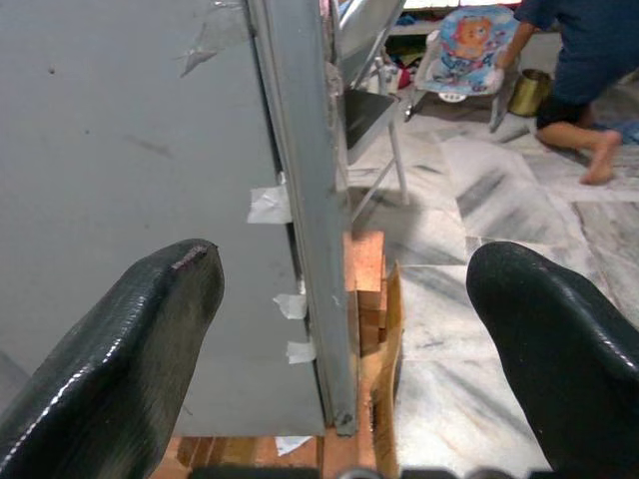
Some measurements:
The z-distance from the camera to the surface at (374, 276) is 91 cm.
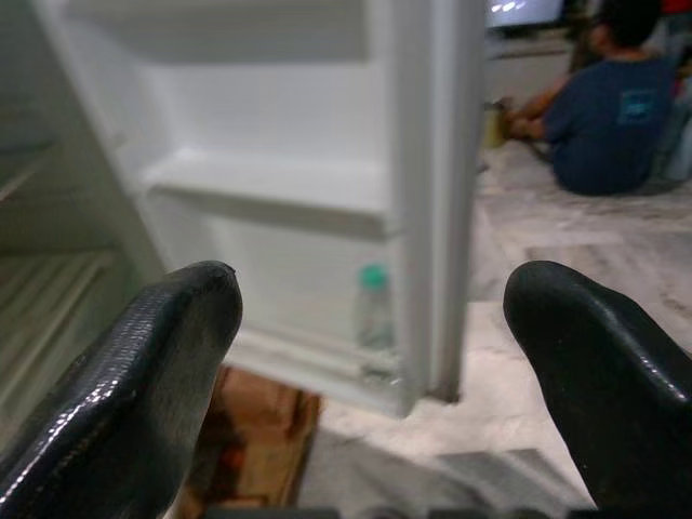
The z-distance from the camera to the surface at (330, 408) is 97 cm.
